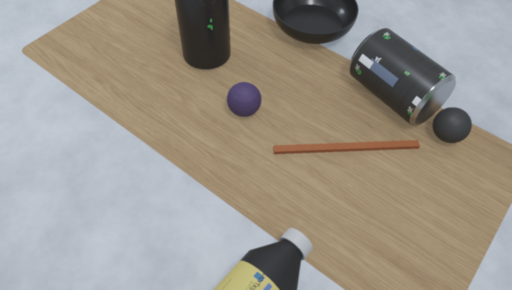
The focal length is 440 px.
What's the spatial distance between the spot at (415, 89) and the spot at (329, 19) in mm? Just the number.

209

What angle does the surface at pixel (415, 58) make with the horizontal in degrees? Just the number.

0

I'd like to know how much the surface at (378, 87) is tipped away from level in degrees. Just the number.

89

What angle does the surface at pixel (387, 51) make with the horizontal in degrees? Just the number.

23

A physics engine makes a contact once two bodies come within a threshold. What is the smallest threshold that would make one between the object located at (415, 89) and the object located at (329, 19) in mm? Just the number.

49

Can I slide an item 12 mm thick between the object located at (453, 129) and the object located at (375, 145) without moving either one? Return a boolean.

true

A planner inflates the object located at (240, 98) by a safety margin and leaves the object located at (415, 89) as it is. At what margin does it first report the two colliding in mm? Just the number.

120

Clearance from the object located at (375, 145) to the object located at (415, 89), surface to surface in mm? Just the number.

19

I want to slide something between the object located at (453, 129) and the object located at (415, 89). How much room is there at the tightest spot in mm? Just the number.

7

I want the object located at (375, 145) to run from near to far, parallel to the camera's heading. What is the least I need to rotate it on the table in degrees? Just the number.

85

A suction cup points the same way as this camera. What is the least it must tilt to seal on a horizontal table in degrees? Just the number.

36

